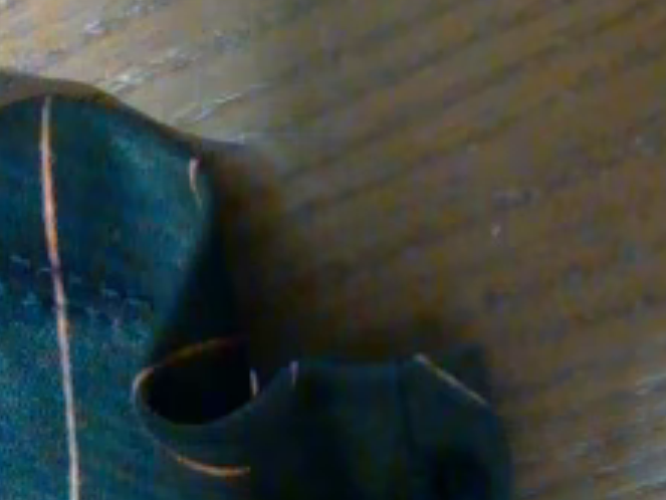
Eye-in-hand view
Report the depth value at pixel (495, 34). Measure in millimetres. Approximately 81 mm.
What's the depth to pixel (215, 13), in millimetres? Approximately 88 mm.
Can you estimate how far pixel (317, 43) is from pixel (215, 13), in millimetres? Approximately 10 mm.
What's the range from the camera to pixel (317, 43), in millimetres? Approximately 86 mm.
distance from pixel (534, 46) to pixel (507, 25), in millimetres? Approximately 3 mm.
